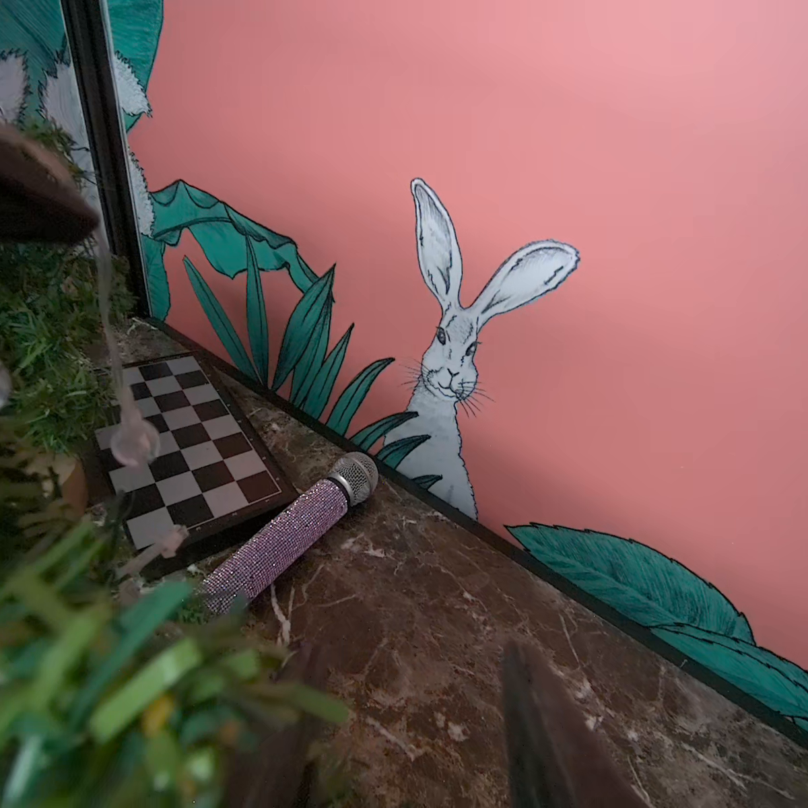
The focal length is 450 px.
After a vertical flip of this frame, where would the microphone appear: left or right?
Left.
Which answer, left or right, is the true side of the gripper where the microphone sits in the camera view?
Left.
